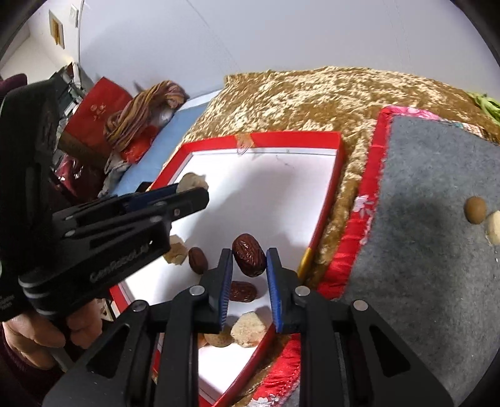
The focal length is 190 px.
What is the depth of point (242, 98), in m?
0.331
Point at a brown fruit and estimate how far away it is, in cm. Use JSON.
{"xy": [249, 255], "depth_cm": 10.7}
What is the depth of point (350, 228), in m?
0.120
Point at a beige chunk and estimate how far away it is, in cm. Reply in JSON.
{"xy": [249, 329], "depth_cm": 10.8}
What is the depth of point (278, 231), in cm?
16.0
